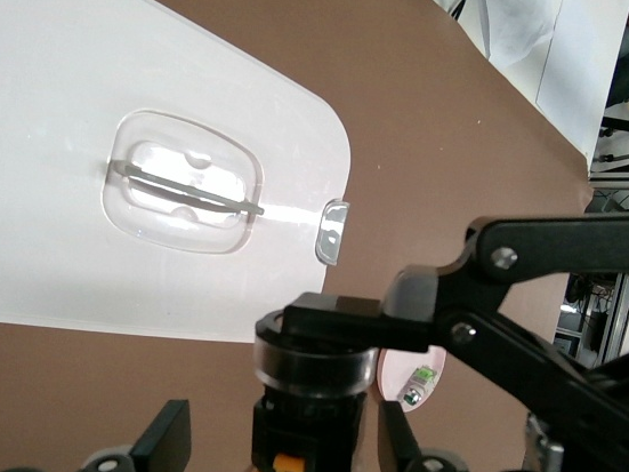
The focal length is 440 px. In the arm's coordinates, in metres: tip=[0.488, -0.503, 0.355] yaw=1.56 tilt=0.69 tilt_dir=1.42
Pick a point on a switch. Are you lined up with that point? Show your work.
Switch: pixel (301, 447)
Spot straight below the gripper: (282, 435)
Gap right in the image ≈ -0.003 m
Gap up in the image ≈ 0.003 m
Image right, in the arm's axes = (cos(yaw), sin(yaw)) = (cos(1.56), sin(1.56)) = (0.011, 1.000)
Image up, in the arm's axes = (-sin(yaw), cos(yaw)) = (-1.000, 0.011)
Move = gap right * image right + gap up * image up = -0.003 * (0.011, 1.000) + 0.003 * (-1.000, 0.011) = (-0.003, -0.003) m
Goal = tip + move = (0.488, -0.503) + (-0.003, -0.003) = (0.485, -0.506) m
Distance to move = sqrt((-0.003)^2 + (-0.003)^2) = 0.004 m
Lined up (within 0.02 m)? 0.004 < 0.02, so yes
